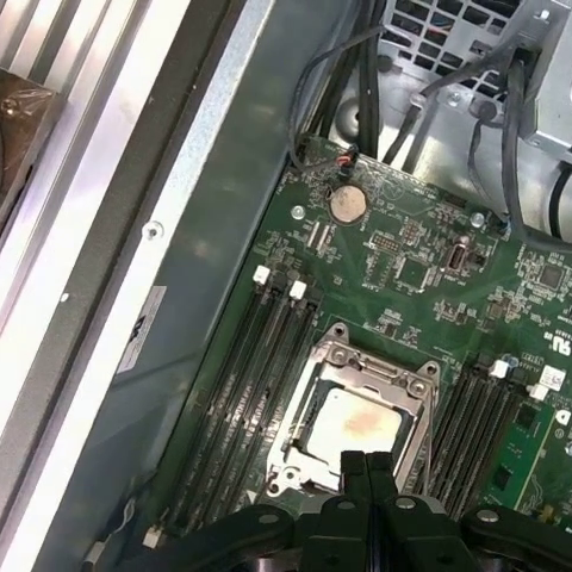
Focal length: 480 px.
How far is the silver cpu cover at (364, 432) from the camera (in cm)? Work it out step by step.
Physical size ≈ 7.6 cm
Opposite edges: (290, 403), (417, 453)
Size in the image = sqrt((417 - 290)^2 + (453 - 403)^2) = 136 px
Depth = focal length * physical size / size in the image = 480 * 7.6 / 136 = 26.8 cm
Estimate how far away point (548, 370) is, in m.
0.266
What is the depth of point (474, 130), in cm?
28.0
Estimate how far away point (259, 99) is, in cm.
17.3
